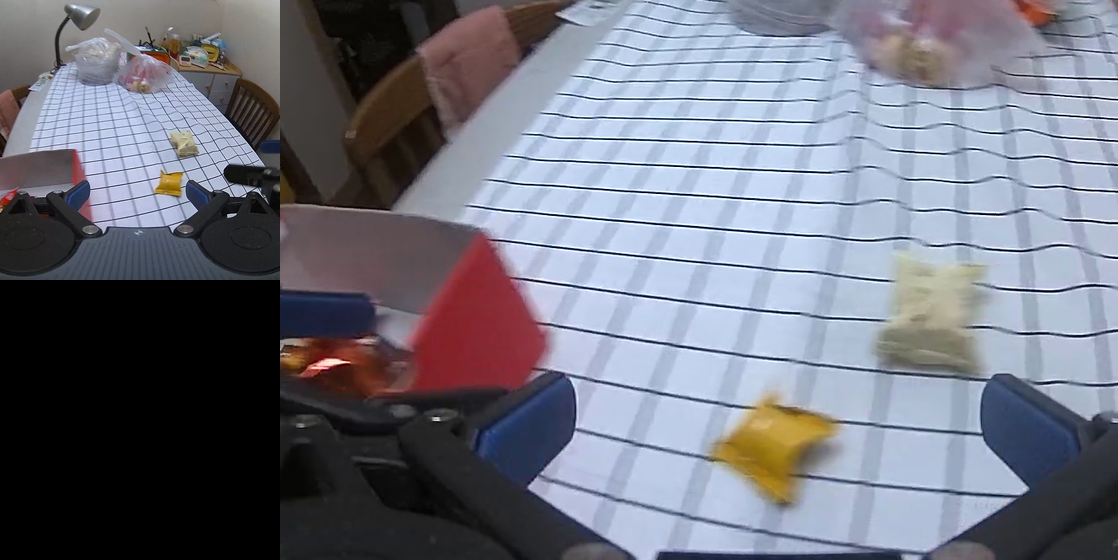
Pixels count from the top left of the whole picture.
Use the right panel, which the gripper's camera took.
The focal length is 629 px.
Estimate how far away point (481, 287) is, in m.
0.341
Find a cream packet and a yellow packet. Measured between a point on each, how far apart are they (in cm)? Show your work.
Cream packet: at (930, 321), depth ≈ 35.4 cm
Yellow packet: at (773, 447), depth ≈ 32.3 cm
Offset across the image ≈ 11.1 cm
Depth offset = 35.4 - 32.3 = 3.1 cm
Total distance = √(offset across the image² + depth offset²) = √(11.1² + 3.1²) = 11.5 cm
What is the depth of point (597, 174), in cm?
56.5
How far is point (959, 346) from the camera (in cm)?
35.4
